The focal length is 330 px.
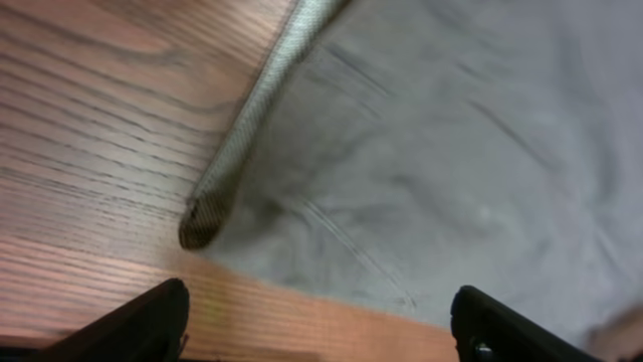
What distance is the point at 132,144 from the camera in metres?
0.149

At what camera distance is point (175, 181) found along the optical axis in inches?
6.45

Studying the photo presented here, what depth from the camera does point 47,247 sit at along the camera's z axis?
0.166 m

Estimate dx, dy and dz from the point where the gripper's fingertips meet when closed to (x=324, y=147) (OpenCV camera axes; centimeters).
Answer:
(0.2, -5.2, 8.0)

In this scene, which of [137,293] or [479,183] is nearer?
[137,293]

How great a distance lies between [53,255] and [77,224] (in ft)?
0.082

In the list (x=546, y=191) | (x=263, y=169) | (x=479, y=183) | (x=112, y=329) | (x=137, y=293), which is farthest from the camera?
(x=546, y=191)

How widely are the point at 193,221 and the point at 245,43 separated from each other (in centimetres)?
9.8

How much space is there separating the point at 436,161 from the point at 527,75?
2.70 inches

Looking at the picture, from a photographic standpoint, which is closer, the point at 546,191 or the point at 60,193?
the point at 60,193

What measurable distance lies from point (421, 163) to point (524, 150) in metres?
0.075

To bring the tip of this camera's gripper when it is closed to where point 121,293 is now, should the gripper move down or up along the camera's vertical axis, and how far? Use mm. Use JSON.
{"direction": "down", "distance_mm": 32}

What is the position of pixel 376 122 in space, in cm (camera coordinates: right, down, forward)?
(2.9, -3.2, 17.4)

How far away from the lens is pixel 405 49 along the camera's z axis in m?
0.158

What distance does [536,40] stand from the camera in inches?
6.79

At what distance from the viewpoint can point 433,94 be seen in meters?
0.174

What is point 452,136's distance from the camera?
192mm

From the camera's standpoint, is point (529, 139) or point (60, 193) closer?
point (60, 193)

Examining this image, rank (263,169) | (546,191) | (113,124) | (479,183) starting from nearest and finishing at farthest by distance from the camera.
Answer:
1. (113,124)
2. (263,169)
3. (479,183)
4. (546,191)

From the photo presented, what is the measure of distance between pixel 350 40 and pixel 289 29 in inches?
1.11

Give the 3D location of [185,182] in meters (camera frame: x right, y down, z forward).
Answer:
(-0.070, 0.000, 0.165)

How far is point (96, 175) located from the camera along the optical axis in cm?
15.2

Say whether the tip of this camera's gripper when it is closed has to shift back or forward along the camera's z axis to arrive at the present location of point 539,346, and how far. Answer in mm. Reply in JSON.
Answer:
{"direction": "back", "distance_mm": 35}

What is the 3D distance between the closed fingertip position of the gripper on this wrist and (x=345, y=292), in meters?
0.158

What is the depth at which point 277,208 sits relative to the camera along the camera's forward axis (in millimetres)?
188

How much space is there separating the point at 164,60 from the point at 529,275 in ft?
1.096

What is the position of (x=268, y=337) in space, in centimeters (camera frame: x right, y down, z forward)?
(-4.2, 11.9, 25.0)
